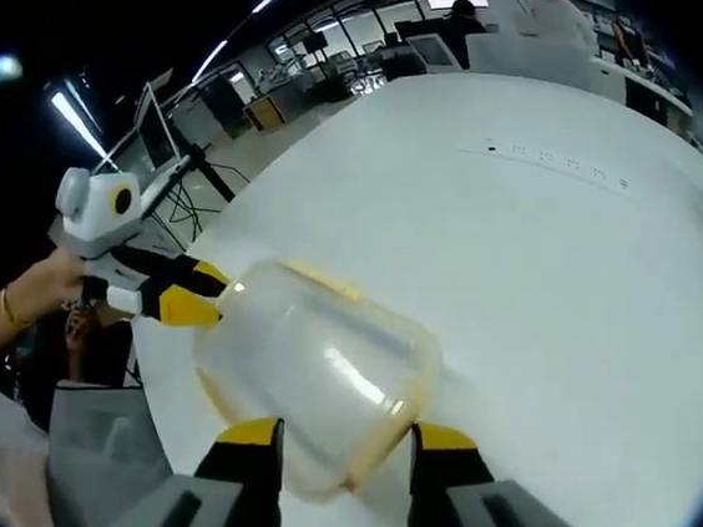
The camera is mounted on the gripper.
(1) What distance is the surface at <207, 196> from the camera at? Use meters. Roughly is fine.
Solution: 2.63
(2) Compute the depth of the surface at <262, 151> in camera coordinates. Use meters. Roughly is fine.
Solution: 3.11
(3) Roughly how far is the surface at <262, 151> from the surface at <145, 375> in the actual scene? Use meters. Roughly is fine.
Solution: 3.37
(4) Tell which is farther away: the surface at <145, 375> or the surface at <228, 219>.
Solution: surface at <228, 219>
(5) Determine whether the surface at <554, 346> is positioned at a distance of less than 0.086 metres from the camera.
Solution: no
